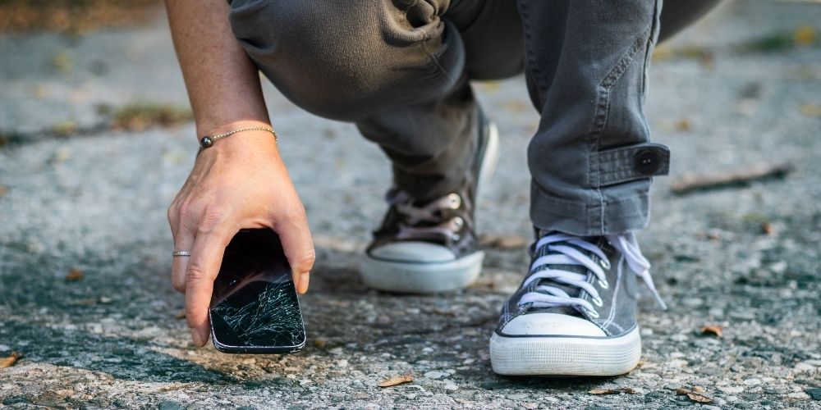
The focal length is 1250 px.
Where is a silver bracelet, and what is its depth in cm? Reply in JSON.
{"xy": [213, 138], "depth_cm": 90.1}
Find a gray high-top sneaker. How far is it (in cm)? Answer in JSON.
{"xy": [432, 233], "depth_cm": 114.5}
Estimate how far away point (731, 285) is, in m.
1.132
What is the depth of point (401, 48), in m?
0.928
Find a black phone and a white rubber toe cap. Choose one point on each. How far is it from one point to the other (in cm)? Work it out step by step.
Black phone: pixel (256, 298), depth ~ 89.6 cm
White rubber toe cap: pixel (551, 325), depth ~ 89.4 cm
Gap across the image ~ 21.2 cm
Depth gap = 89.6 - 89.4 = 0.2 cm
Straight-line distance = sqrt(gap across the image**2 + depth gap**2) = sqrt(21.2**2 + 0.2**2) = 21.2 cm
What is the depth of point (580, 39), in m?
0.892
